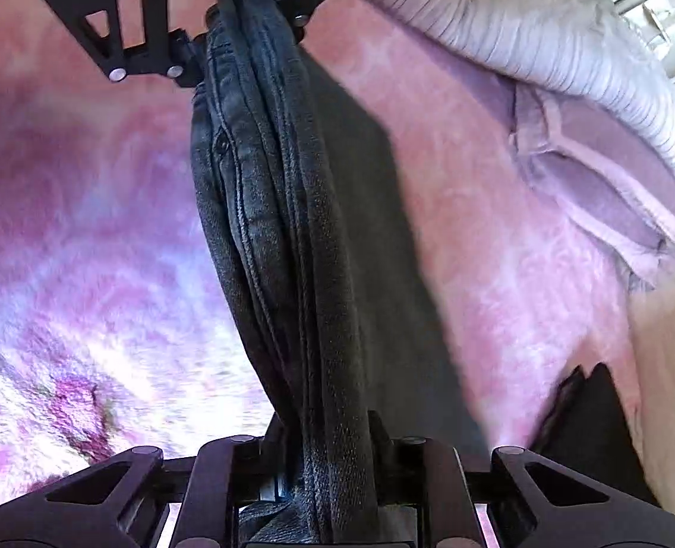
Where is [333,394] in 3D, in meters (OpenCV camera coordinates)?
(-0.001, 0.025, 0.090)

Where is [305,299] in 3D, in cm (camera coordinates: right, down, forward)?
(-0.7, 0.5, 9.6)

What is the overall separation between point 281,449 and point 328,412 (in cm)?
1.5

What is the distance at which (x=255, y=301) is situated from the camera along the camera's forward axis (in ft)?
0.325

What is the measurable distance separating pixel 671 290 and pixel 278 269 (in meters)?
0.853

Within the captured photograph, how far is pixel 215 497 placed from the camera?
66mm

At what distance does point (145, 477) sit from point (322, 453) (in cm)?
3.6

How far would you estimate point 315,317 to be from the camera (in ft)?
0.313

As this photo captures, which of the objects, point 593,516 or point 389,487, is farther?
point 389,487

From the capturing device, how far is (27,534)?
4.6cm

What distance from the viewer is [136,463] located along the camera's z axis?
0.075m

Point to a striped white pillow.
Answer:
(536, 41)

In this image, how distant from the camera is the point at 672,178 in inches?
22.43

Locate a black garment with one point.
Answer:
(590, 425)

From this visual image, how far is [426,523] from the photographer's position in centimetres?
6.0

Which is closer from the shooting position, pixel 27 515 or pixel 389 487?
pixel 27 515

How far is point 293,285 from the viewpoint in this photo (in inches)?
3.88

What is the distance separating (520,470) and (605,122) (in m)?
0.685

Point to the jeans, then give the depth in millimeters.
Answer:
(280, 235), 100 millimeters

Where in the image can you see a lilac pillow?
(608, 187)
